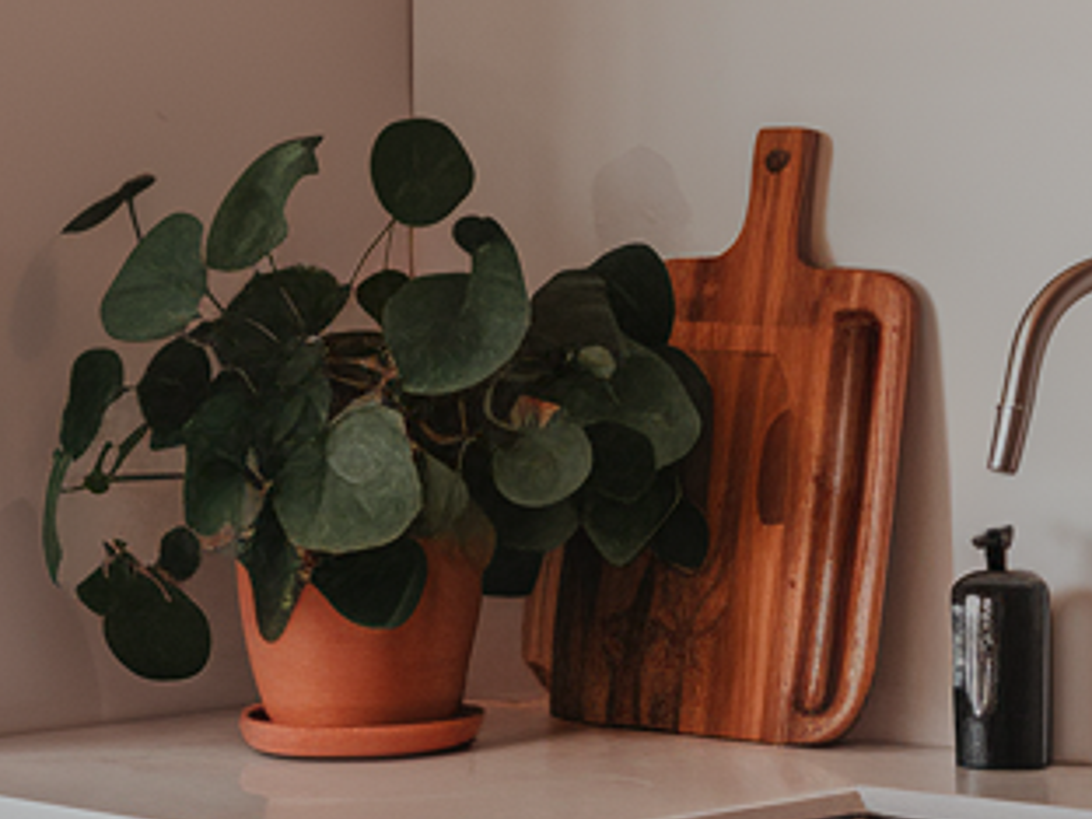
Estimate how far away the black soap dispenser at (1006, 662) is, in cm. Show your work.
Edge pixels: (1000, 528), (1000, 770)
Physical size ≈ 19.0 cm
Size in the image = 770 − 528 = 242 px
Focal length ≈ 3260 px
Distance = focal length × physical size ÷ size in the image = 3260 × 19.0 ÷ 242 = 256.0 cm
